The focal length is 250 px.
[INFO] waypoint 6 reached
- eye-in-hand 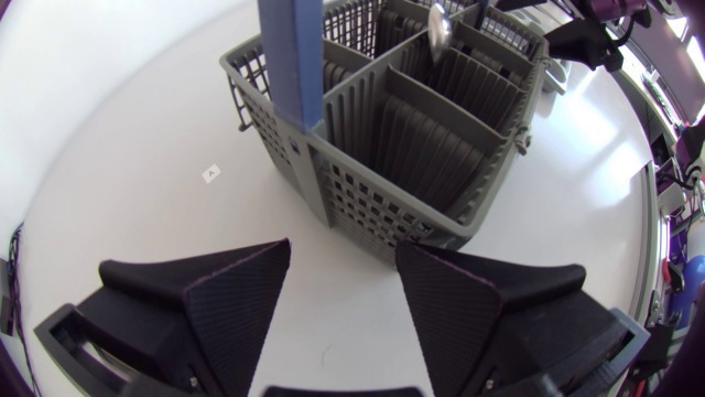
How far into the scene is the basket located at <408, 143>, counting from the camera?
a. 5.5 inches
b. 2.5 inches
a

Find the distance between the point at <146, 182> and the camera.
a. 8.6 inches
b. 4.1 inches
a

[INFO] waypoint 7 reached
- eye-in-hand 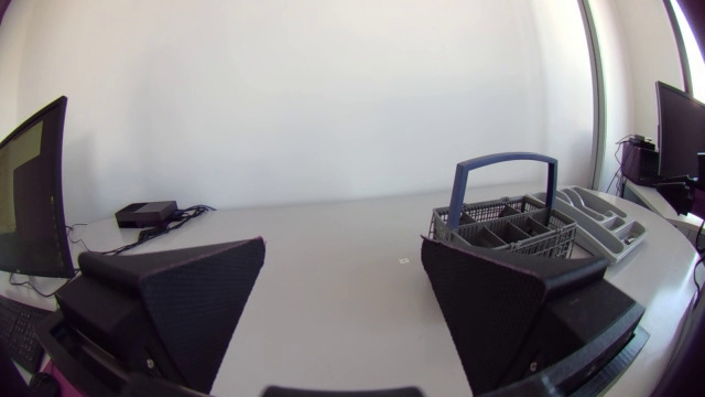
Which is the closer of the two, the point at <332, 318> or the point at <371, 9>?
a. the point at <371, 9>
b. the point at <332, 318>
b

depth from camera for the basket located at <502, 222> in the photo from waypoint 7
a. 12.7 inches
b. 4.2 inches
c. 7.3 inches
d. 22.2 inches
a

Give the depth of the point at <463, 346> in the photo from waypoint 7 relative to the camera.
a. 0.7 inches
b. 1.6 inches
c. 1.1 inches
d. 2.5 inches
d

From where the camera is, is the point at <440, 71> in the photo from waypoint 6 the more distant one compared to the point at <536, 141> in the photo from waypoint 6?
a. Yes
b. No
b

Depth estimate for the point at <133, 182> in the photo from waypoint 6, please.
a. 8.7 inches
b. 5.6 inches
a

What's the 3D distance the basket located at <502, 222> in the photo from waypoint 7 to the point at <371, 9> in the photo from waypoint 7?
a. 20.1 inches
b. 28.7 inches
b

